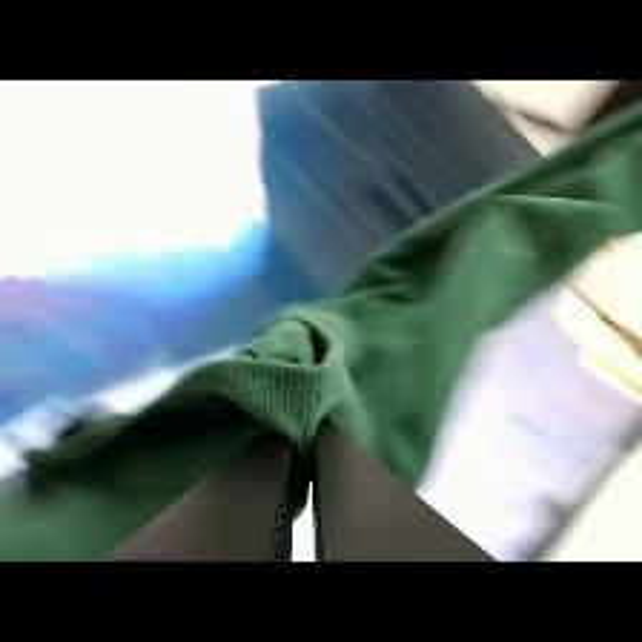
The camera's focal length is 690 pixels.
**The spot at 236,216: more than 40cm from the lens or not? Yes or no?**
Yes.

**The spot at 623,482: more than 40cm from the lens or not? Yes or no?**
Yes.

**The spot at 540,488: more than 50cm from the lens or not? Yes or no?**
Yes.

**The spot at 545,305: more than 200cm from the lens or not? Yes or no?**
No.

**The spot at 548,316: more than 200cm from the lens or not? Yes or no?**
No.

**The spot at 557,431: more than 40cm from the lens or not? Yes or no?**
Yes.

